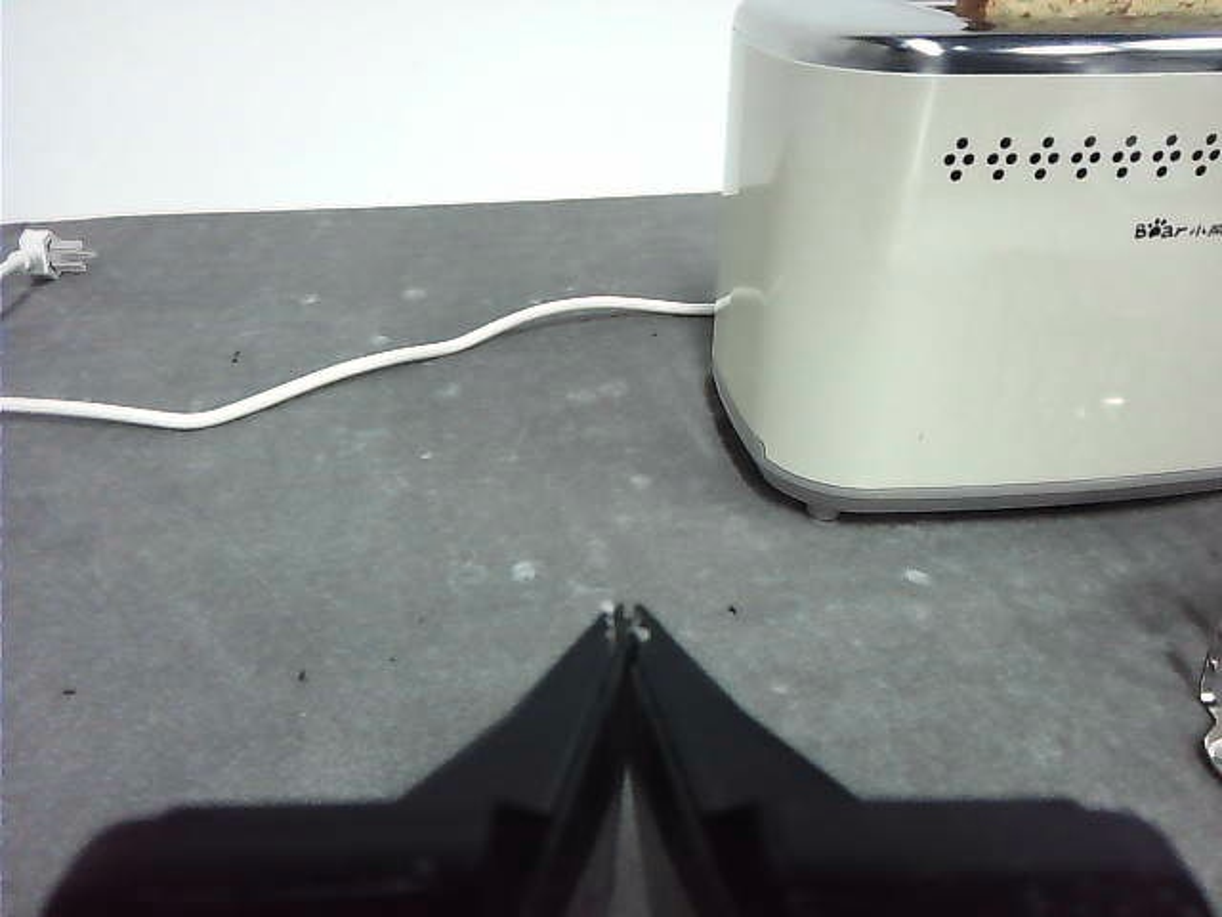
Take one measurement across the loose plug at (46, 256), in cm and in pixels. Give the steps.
True size ≈ 3.4 cm
Opposite edges: (45, 229), (48, 280)
Size in pixels = √((48 − 45)² + (280 − 229)²) = 51 px
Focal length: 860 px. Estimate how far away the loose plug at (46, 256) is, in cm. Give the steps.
Distance = focal length × true size ÷ size in pixels = 860 × 3.4 ÷ 51 = 57.3 cm
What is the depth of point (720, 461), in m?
0.39
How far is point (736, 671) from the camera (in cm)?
28.2
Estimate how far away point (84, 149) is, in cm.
64.2
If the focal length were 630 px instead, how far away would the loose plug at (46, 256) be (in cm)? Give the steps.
Distance = focal length × true size ÷ size in pixels = 630 × 3.4 ÷ 51 = 42.0 cm
